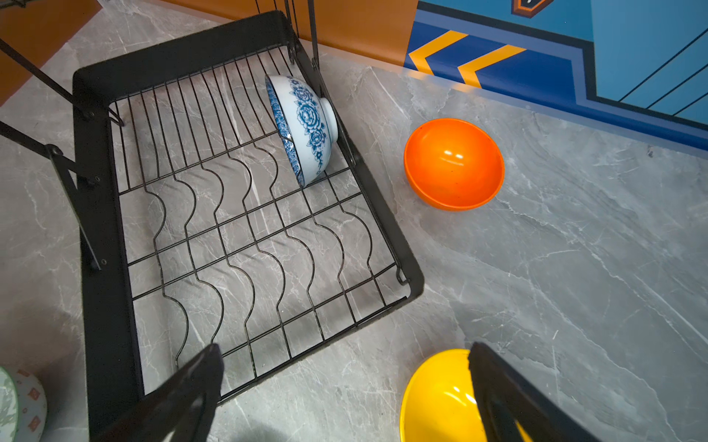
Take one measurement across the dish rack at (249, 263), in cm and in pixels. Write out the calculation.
Physical size ≈ 28.5 cm
Edge pixels: (81, 238), (360, 156)
Size in pixels = sqrt((360 - 81)^2 + (238 - 156)^2) = 291 px
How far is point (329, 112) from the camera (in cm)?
26.7
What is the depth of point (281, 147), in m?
0.352
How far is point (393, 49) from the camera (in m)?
0.422
